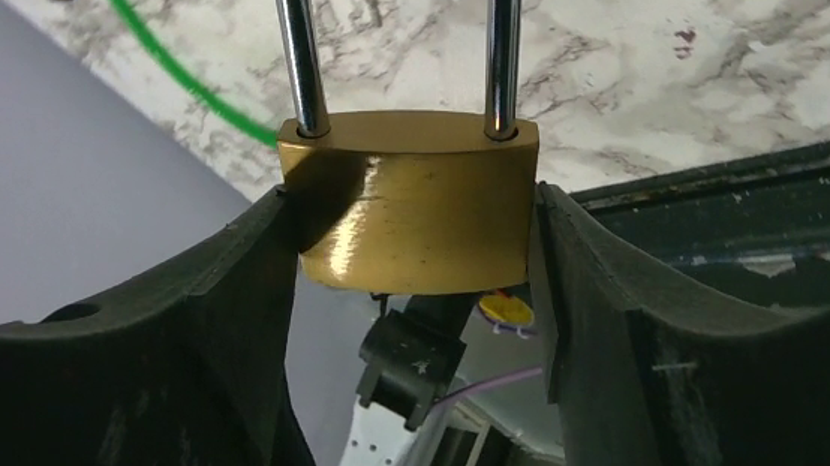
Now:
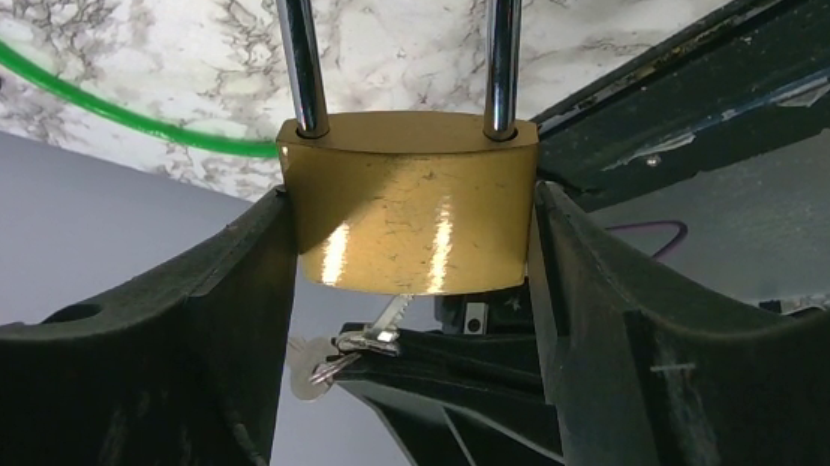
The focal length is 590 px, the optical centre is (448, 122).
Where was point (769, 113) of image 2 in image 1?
[734, 271]
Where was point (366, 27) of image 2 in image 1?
[426, 67]
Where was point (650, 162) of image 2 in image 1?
hidden
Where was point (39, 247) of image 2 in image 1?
[25, 151]
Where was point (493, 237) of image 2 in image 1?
moved
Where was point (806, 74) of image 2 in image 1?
[776, 247]
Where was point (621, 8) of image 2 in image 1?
[645, 131]
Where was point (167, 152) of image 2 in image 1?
[185, 110]
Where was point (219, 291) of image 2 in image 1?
on the gripper
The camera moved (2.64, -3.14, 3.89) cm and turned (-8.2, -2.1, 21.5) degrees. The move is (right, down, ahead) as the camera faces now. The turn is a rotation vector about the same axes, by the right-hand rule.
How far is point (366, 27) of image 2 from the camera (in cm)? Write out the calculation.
In image 1: (426, 67)
Lens distortion: small
Corrected for the turn = (426, 67) rotated by (8.2, 2.1, -21.5) degrees = (412, -10)
Shift in x = 412 - 366 = 46 px
Pixels from centre = 412 - 448 = -36 px
Depth = (focal length × move right - pixels from centre × move ahead) / shift = (590 × 2.64 - (-36) × 3.89) / 46 = (1557.6 - (-140.04)) / 46 = 1697.64 / 46 = 36.9 cm
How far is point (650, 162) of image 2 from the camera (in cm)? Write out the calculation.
In image 1: hidden, so can't triangulate
Depth ≈ 46.5 cm
